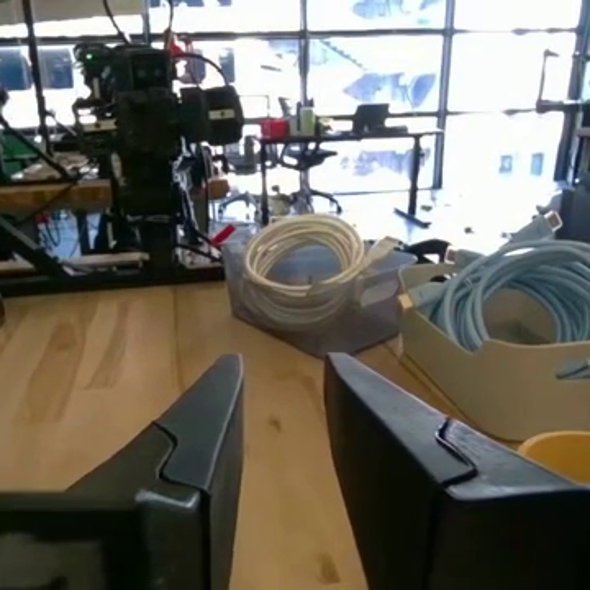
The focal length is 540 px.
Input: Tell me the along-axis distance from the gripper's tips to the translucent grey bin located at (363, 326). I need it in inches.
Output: around 15.7 in
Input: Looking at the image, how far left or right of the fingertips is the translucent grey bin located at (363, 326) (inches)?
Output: right: 4.3 in
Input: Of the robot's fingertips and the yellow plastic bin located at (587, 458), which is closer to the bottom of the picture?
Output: the yellow plastic bin located at (587, 458)
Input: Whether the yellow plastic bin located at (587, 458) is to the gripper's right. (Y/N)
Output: Y
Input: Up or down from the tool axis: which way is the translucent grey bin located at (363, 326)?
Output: down
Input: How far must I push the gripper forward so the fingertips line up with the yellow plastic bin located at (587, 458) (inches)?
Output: around 4.8 in
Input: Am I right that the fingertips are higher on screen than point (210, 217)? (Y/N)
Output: N
